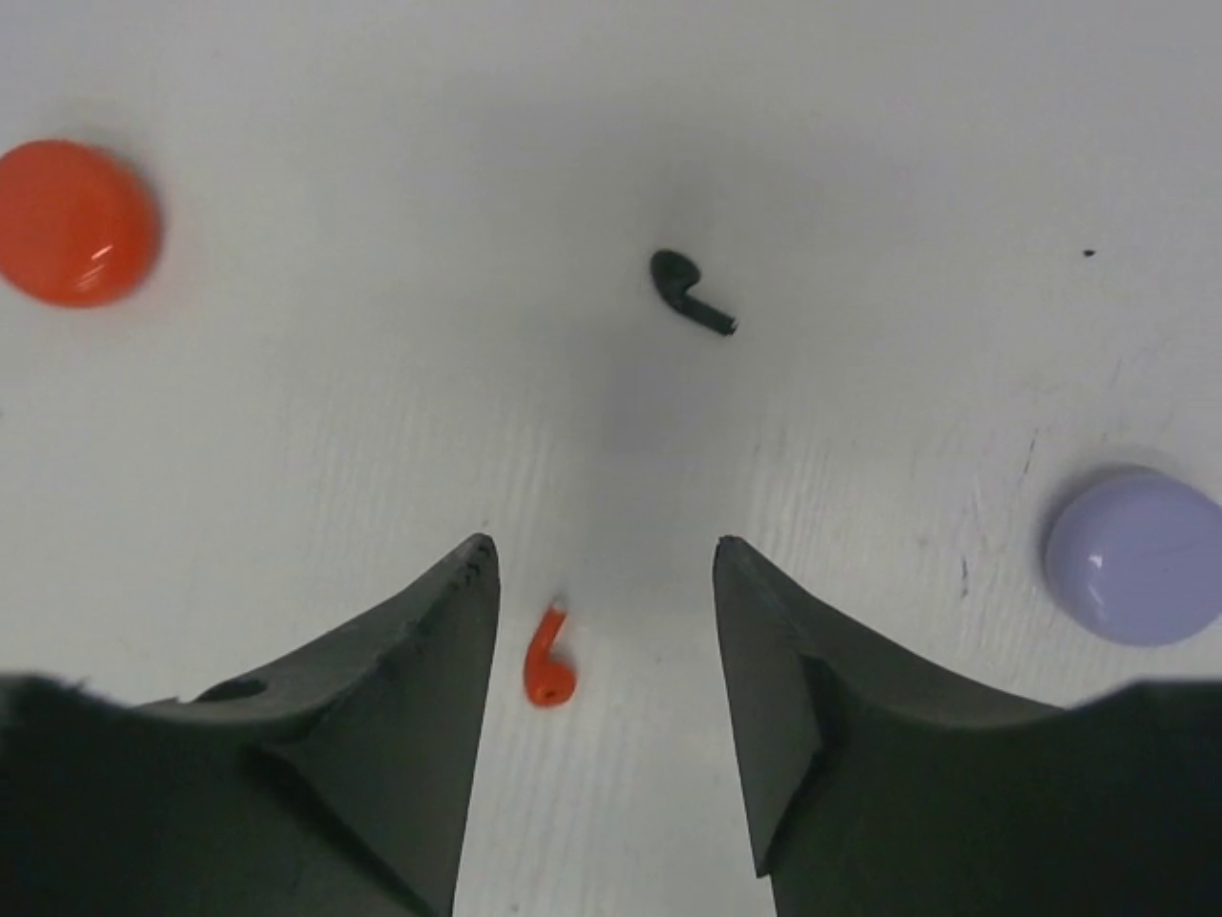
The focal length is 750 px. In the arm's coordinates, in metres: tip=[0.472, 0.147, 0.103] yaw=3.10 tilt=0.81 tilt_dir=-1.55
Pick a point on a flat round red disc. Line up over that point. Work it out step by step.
Flat round red disc: pixel (73, 220)
Where the gripper would land: (626, 499)
Offset right in the picture ≈ -0.162 m
Offset up in the picture ≈ 0.082 m
Picture right, in the arm's axes = (cos(yaw), sin(yaw)) = (cos(3.10), sin(3.10)) = (-0.999, 0.042)
Picture up, in the arm's axes = (-sin(yaw), cos(yaw)) = (-0.042, -0.999)
Move = offset right × picture right + offset up × picture up = -0.162 × (-0.999, 0.042) + 0.082 × (-0.042, -0.999) = (0.158, -0.089) m
Target = tip + move = (0.472, 0.147) + (0.158, -0.089) = (0.630, 0.058) m
Length of the move = √(0.158² + (-0.089)²) = 0.181 m
Already lined up (within 0.02 m)? 0.181 ≥ 0.02, so no
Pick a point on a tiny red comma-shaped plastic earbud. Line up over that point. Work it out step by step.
Tiny red comma-shaped plastic earbud: pixel (548, 660)
Where the gripper would land: (626, 499)
Offset right in the picture ≈ -0.025 m
Offset up in the picture ≈ -0.053 m
Picture right, in the arm's axes = (cos(yaw), sin(yaw)) = (cos(3.10), sin(3.10)) = (-0.999, 0.042)
Picture up, in the arm's axes = (-sin(yaw), cos(yaw)) = (-0.042, -0.999)
Move = offset right × picture right + offset up × picture up = -0.025 × (-0.999, 0.042) + (-0.053) × (-0.042, -0.999) = (0.027, 0.052) m
Target = tip + move = (0.472, 0.147) + (0.027, 0.052) = (0.499, 0.199) m
Length of the move = √(0.027² + 0.052²) = 0.059 m
Already lined up (within 0.02 m)? 0.059 ≥ 0.02, so no
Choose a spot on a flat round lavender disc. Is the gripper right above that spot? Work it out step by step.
Flat round lavender disc: pixel (1137, 554)
Where the gripper would land: (626, 499)
Offset right in the picture ≈ 0.145 m
Offset up in the picture ≈ -0.012 m
Picture right, in the arm's axes = (cos(yaw), sin(yaw)) = (cos(3.10), sin(3.10)) = (-0.999, 0.042)
Picture up, in the arm's axes = (-sin(yaw), cos(yaw)) = (-0.042, -0.999)
Move = offset right × picture right + offset up × picture up = 0.145 × (-0.999, 0.042) + (-0.012) × (-0.042, -0.999) = (-0.144, 0.018) m
Target = tip + move = (0.472, 0.147) + (-0.144, 0.018) = (0.328, 0.165) m
Length of the move = √((-0.144)² + 0.018²) = 0.145 m
Lined up (within 0.02 m)? 0.145 ≥ 0.02, so no
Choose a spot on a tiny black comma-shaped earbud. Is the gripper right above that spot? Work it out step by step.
Tiny black comma-shaped earbud: pixel (676, 277)
Where the gripper would land: (626, 499)
Offset right in the picture ≈ 0.015 m
Offset up in the picture ≈ 0.067 m
Picture right, in the arm's axes = (cos(yaw), sin(yaw)) = (cos(3.10), sin(3.10)) = (-0.999, 0.042)
Picture up, in the arm's axes = (-sin(yaw), cos(yaw)) = (-0.042, -0.999)
Move = offset right × picture right + offset up × picture up = 0.015 × (-0.999, 0.042) + 0.067 × (-0.042, -0.999) = (-0.018, -0.066) m
Target = tip + move = (0.472, 0.147) + (-0.018, -0.066) = (0.454, 0.081) m
Length of the move = √((-0.018)² + (-0.066)²) = 0.068 m
Lined up (within 0.02 m)? 0.068 ≥ 0.02, so no
